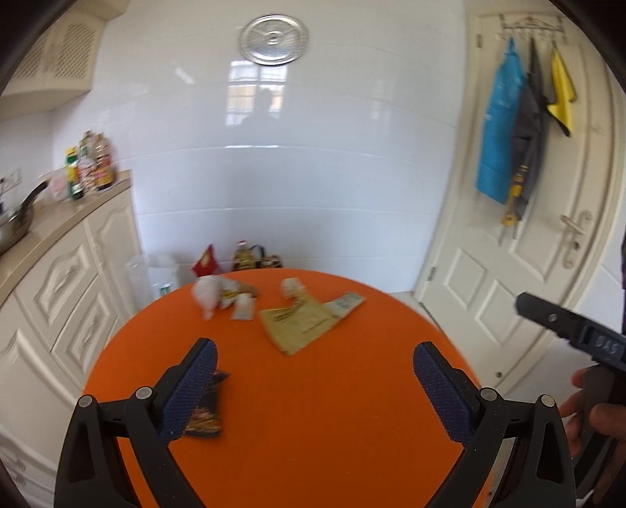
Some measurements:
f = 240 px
Question: nearer the camera? the point at <352, 143> or the point at <445, 323>
[A] the point at <352, 143>
[B] the point at <445, 323>
Answer: A

Question: Distance of the point at <394, 208> from the lens?
[A] 3.82 metres
[B] 2.73 metres
[C] 1.39 metres
[D] 1.95 metres
Answer: C

Question: Report the depth value at the point at <338, 182>.
[A] 1.23 metres
[B] 2.58 metres
Answer: A

Question: Could you estimate how far the point at <359, 176> is from the camera?
[A] 1.23 metres
[B] 2.21 metres
[C] 3.98 metres
Answer: A

